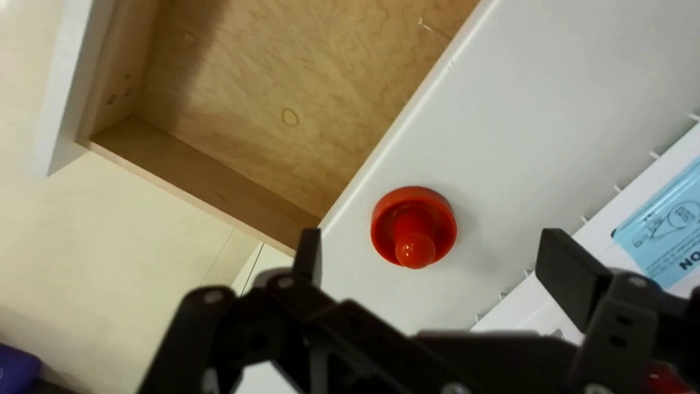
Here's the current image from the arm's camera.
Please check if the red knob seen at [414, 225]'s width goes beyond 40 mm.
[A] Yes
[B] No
A
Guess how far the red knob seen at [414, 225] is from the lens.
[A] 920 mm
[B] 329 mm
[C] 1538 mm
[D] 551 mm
B
